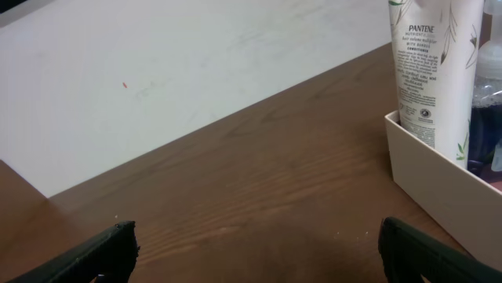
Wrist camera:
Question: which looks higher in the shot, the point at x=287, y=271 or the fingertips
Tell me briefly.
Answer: In the shot, the fingertips appear higher than the point at x=287, y=271.

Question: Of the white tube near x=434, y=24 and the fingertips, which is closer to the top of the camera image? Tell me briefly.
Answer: The white tube near x=434, y=24 is closer to the top edge than the fingertips.

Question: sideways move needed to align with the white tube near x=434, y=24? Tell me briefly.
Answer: 11.9 cm to the right, approximately.

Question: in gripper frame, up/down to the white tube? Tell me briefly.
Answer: I'd say 6.8 cm up.

